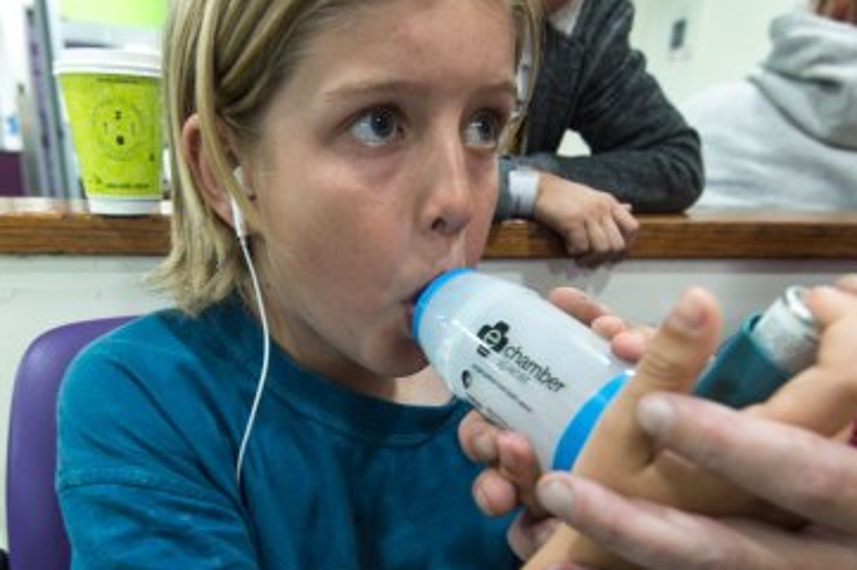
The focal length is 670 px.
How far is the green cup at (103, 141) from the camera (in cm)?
67.8
